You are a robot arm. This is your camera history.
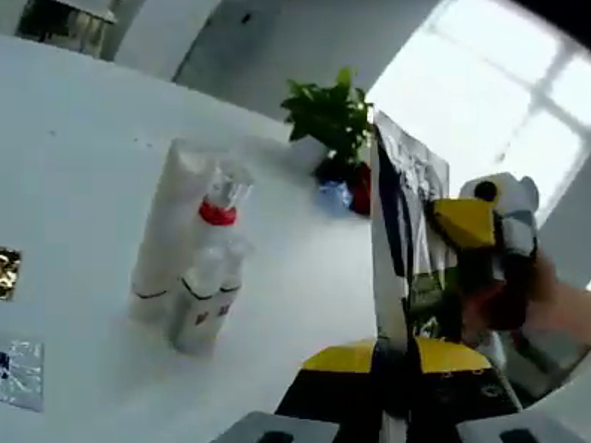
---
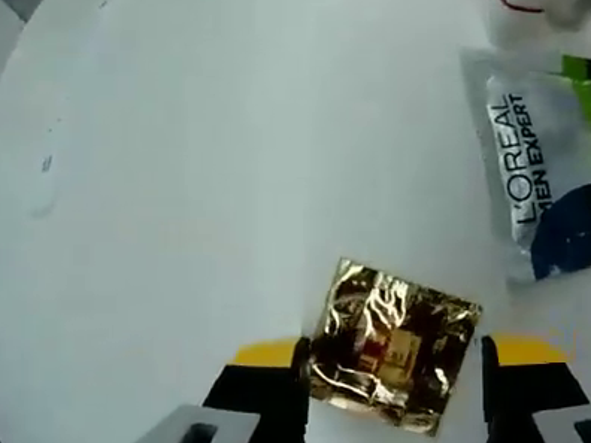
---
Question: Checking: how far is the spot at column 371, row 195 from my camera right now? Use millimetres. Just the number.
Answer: 131

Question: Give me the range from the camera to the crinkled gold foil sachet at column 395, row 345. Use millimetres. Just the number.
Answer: 118

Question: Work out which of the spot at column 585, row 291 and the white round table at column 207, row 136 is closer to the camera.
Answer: spot at column 585, row 291

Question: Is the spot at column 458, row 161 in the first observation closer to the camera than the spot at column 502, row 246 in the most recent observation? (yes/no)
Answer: no

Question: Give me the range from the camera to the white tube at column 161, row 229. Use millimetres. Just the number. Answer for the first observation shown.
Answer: 246

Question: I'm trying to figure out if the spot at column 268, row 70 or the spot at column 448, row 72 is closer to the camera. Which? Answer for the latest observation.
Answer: spot at column 448, row 72

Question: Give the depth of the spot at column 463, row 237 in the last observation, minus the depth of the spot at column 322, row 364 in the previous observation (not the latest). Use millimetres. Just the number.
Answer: 26

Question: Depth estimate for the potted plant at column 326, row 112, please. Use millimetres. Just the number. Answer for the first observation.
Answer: 1026

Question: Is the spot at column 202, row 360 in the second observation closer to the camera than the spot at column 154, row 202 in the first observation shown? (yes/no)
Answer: yes

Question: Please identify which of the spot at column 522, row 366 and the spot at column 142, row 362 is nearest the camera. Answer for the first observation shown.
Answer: spot at column 142, row 362

